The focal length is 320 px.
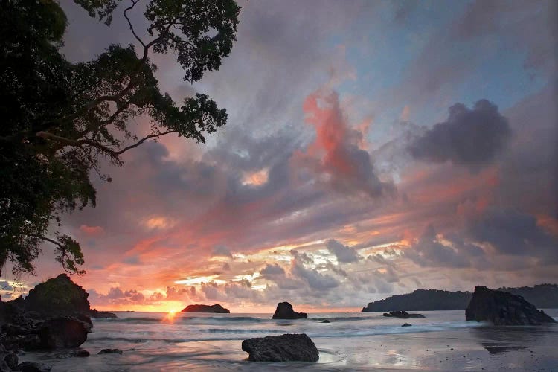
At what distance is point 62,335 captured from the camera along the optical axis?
24656mm

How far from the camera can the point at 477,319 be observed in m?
77.8

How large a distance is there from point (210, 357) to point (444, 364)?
14.4m

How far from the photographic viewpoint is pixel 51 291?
16094 mm

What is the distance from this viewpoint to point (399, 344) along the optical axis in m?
28.6

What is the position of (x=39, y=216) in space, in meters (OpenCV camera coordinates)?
(-11.59, 1.50, 15.60)

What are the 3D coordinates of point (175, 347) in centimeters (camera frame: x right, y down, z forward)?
(-965, 1509, 3016)

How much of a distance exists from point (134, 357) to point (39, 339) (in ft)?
27.0

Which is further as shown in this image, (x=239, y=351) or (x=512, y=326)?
(x=512, y=326)

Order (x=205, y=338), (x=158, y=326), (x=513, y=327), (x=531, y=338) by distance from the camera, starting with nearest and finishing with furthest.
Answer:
(x=531, y=338) → (x=205, y=338) → (x=513, y=327) → (x=158, y=326)

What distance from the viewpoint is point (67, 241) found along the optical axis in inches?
679

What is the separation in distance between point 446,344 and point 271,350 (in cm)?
1756

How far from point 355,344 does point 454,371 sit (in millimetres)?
17780

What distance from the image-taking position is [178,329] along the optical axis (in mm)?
59438

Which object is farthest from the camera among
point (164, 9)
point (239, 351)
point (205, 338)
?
point (205, 338)

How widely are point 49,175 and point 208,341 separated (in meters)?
29.6

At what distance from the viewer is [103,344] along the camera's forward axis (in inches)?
1346

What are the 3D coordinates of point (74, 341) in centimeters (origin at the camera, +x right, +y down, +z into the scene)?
(-1606, 1220, 2531)

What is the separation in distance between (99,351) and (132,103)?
19620 mm

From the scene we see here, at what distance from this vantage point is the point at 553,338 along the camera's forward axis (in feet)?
109

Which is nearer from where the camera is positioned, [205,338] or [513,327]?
[205,338]

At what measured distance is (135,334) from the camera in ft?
161

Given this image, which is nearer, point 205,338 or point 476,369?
point 476,369
